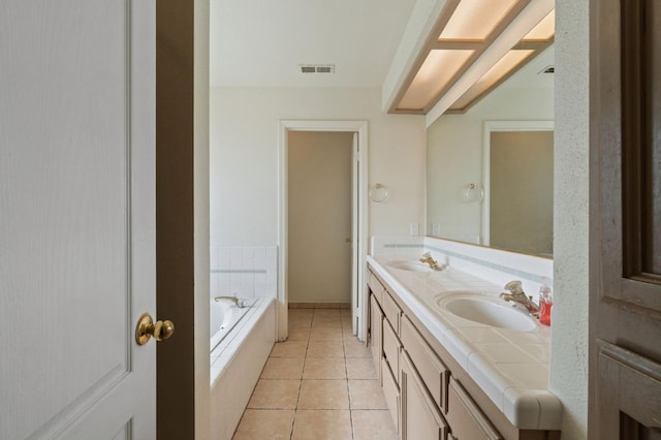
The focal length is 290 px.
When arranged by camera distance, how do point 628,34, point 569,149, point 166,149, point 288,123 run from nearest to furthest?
1. point 628,34
2. point 569,149
3. point 166,149
4. point 288,123

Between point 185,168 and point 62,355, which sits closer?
point 62,355

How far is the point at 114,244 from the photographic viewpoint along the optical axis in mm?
614

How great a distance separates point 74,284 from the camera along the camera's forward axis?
506 mm

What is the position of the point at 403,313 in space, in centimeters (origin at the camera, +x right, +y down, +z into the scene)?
(36, 46, 144)

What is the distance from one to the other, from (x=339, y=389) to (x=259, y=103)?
264 centimetres

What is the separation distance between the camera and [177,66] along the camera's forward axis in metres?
0.98

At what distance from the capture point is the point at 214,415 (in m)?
1.37

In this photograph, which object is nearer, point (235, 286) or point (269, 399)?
point (269, 399)

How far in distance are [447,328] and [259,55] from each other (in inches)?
96.4

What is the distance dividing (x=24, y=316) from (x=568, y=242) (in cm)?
92

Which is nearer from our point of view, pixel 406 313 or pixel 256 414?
pixel 406 313

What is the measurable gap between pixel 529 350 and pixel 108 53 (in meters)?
1.24

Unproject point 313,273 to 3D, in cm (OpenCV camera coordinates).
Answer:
(-24, 74, 406)

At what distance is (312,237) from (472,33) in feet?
9.70

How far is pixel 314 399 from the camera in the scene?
78.6 inches

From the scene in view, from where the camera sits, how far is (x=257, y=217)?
294cm

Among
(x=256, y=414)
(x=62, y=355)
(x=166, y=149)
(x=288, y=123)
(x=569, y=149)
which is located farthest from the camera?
(x=288, y=123)

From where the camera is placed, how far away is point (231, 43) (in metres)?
2.26

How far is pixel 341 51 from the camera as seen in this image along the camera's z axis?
2320 mm

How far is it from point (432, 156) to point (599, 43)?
2.39 meters

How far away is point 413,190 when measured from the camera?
290 cm

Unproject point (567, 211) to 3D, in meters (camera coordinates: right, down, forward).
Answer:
(0.47, -0.02, 0.58)
